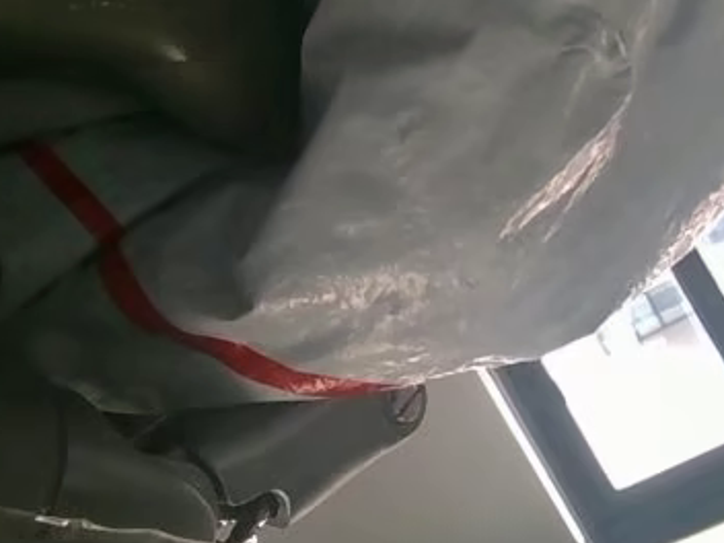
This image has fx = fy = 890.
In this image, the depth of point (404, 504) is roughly 9.0ft.
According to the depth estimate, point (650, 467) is 9.6ft from the camera.
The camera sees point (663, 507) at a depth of 9.4ft.
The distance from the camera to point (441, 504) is 8.9ft.
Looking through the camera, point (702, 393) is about 9.3ft away.
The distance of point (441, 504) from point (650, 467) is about 2.4ft.
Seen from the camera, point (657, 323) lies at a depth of 9.3ft.
